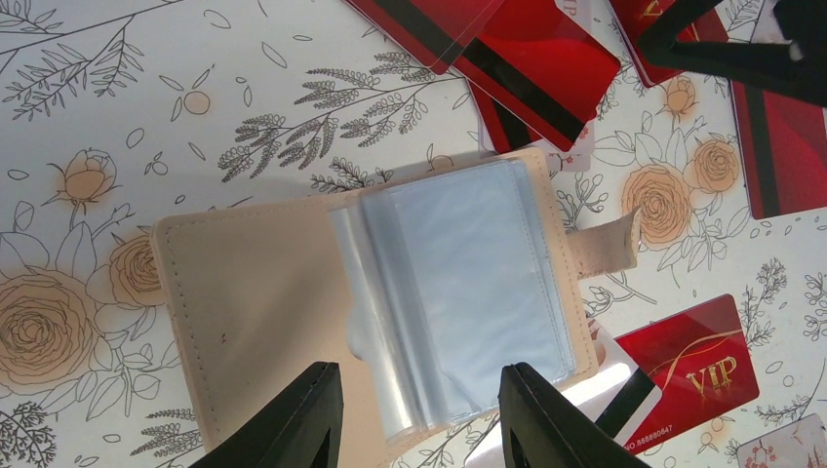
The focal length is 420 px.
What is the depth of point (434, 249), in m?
0.17
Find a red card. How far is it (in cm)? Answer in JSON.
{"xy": [688, 350], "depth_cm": 20.1}
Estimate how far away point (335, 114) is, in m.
0.17
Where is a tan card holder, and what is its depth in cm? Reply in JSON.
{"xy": [254, 278], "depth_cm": 14.9}
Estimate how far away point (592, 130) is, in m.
0.19
